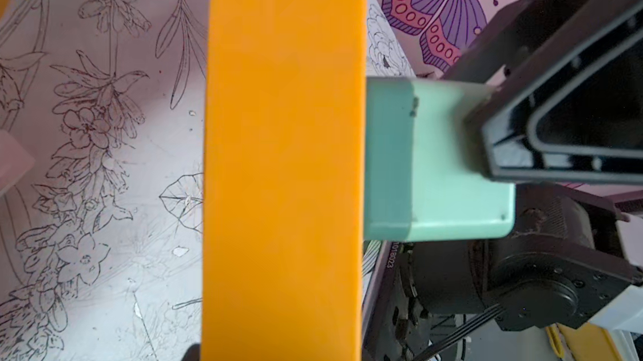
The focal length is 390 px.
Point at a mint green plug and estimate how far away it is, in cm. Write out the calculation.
Position in the image: (432, 199)
Edges: (438, 240), (441, 81)
Size in the image = √((441 − 438)² + (240 − 81)²) = 159 px
Real size ≈ 3.7 cm
Depth = focal length × real size / size in the image = 390 × 3.7 / 159 = 9.1 cm
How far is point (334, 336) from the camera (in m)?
0.067
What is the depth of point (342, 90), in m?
0.065
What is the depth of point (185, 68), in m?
0.231
